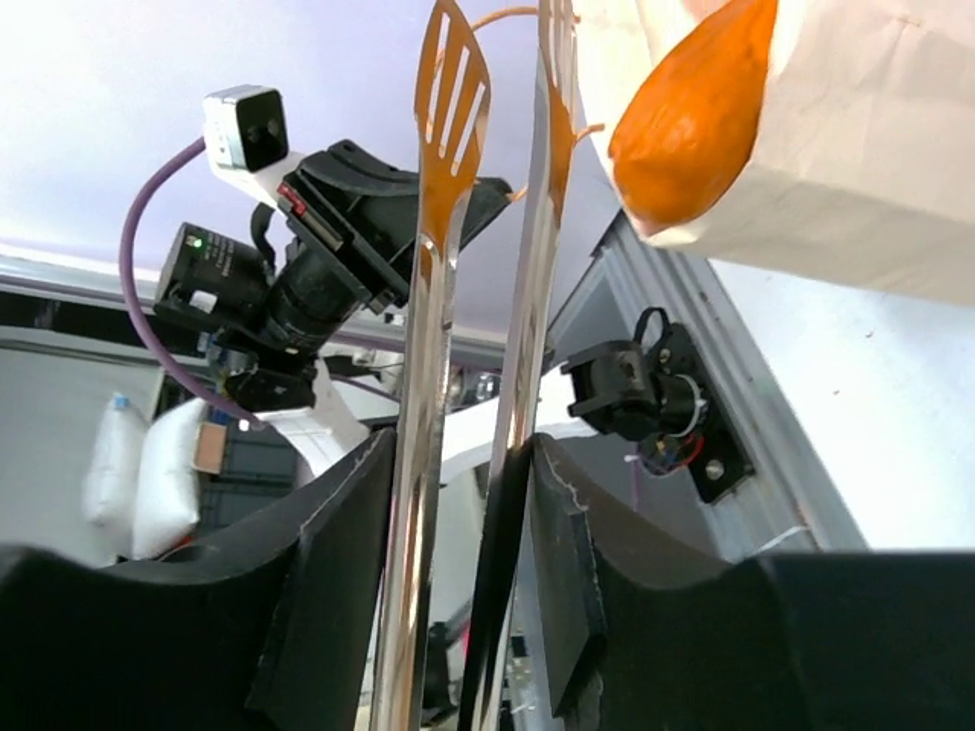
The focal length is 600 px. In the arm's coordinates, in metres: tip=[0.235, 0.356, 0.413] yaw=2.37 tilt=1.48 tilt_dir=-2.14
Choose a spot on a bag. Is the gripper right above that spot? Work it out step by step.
Bag: at (855, 186)
Spot straight below the gripper: right of the image
Gap right in the image ~ 0.035 m (measured parallel to the ground, though from here the point appears left of the landing spot)
Gap up in the image ~ 0.119 m
Image right, in the arm's axes = (cos(yaw), sin(yaw)) = (cos(2.37), sin(2.37)) = (-0.717, 0.697)
Image up, in the arm's axes = (-sin(yaw), cos(yaw)) = (-0.697, -0.717)
Move = gap right * image right + gap up * image up = 0.035 * (-0.717, 0.697) + 0.119 * (-0.697, -0.717) = (-0.108, -0.061) m
Goal = tip + move = (0.235, 0.356) + (-0.108, -0.061) = (0.127, 0.295) m
Distance to move = sqrt((-0.108)**2 + (-0.061)**2) = 0.124 m
Lined up (within 0.02 m)? 0.124 >= 0.02, so no
